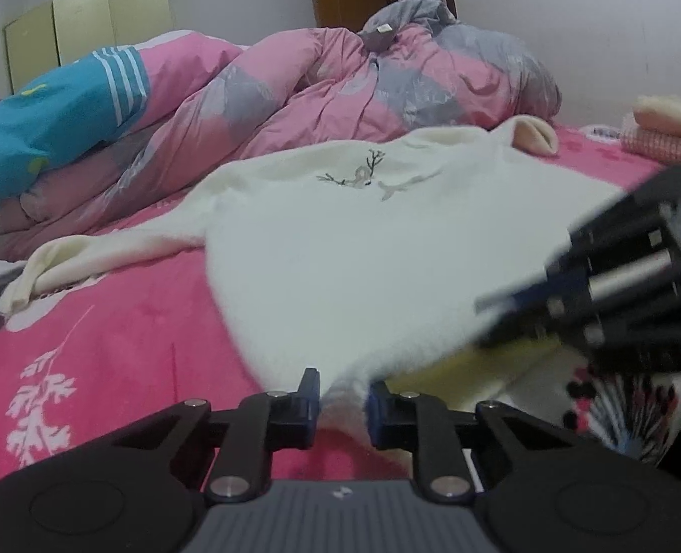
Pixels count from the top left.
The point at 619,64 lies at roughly 1044 mm from the camera.
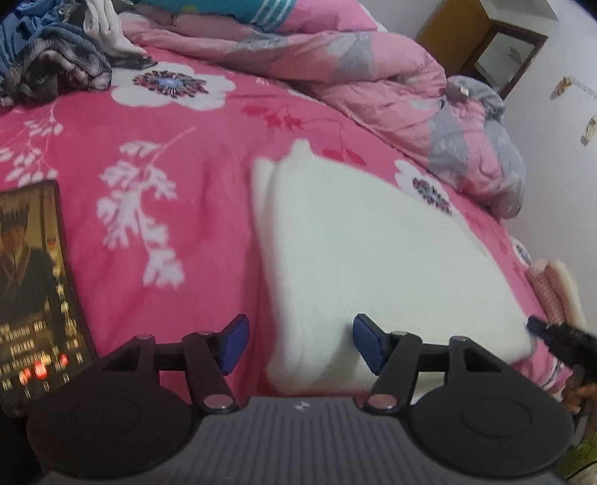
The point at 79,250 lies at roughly 140 mm from the camera.
